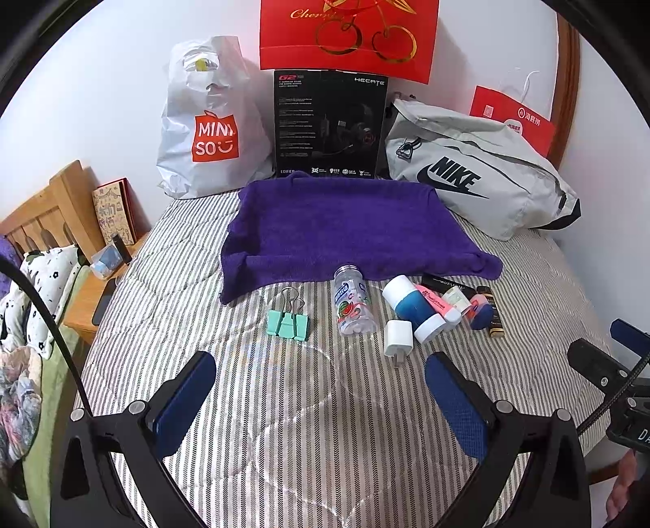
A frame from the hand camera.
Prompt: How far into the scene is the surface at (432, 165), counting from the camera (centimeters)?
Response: The surface at (432, 165) sits about 40.1 cm away.

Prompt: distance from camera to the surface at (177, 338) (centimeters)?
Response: It's 24.5 cm away.

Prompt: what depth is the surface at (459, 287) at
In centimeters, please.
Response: That's 29.4 cm.

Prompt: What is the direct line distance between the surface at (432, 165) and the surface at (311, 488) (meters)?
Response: About 0.511 m, straight-line.

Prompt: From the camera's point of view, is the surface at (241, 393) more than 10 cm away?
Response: Yes.

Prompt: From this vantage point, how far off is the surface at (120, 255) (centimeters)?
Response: It's about 53.1 cm away.

